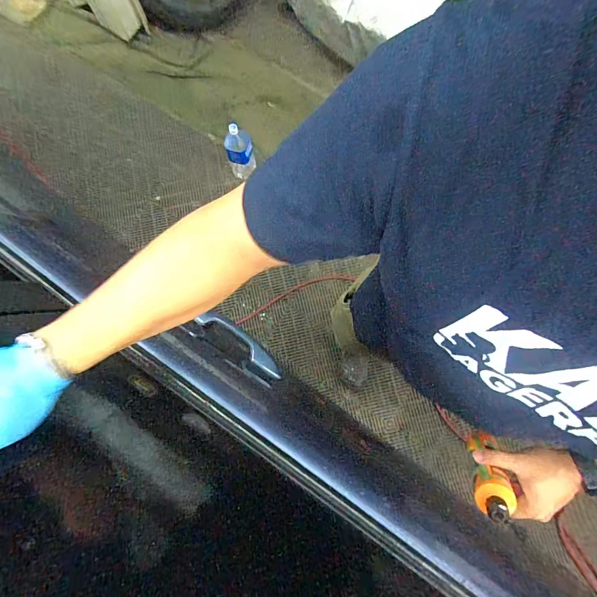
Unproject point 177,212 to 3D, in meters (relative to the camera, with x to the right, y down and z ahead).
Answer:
(-0.565, -0.400, 1.677)

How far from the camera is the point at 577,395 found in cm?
28.4

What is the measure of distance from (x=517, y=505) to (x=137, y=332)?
1.789 feet

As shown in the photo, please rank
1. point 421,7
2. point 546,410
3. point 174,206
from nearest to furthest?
1. point 546,410
2. point 421,7
3. point 174,206

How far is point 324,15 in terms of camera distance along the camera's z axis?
4.990 ft

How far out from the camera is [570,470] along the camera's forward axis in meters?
0.503

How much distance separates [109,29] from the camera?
1737 mm

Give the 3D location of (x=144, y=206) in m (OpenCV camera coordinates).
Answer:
(-0.688, -0.409, 1.601)

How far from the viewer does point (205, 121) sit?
180.3 centimetres

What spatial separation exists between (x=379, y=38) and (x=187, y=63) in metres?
0.996

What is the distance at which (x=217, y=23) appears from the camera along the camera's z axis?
1808 millimetres

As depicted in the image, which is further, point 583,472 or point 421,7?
point 421,7

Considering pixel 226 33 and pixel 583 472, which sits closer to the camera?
pixel 583 472

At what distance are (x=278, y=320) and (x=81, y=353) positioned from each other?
1212 millimetres

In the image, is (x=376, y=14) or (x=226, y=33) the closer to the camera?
(x=376, y=14)

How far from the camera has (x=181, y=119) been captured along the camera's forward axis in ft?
5.829

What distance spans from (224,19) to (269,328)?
1.561 metres

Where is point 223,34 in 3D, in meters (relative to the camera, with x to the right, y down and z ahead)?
(-0.381, -1.338, 1.822)

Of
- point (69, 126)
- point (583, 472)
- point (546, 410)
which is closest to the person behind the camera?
point (546, 410)

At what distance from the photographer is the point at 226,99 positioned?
1.840 metres

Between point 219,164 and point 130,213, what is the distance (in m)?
0.511

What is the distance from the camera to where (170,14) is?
1781 mm

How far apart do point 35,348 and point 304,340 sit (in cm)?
125.1
